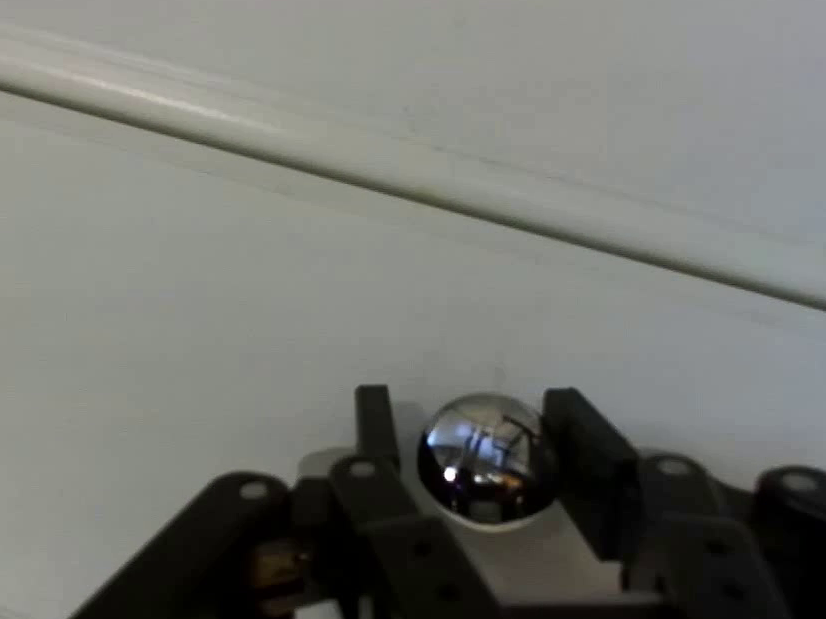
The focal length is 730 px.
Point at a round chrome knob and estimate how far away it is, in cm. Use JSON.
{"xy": [488, 460], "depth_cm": 15.8}
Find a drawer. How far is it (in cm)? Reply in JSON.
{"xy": [95, 278], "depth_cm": 19.3}
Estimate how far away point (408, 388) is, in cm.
18.2
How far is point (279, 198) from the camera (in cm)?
20.2
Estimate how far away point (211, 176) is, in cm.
20.4
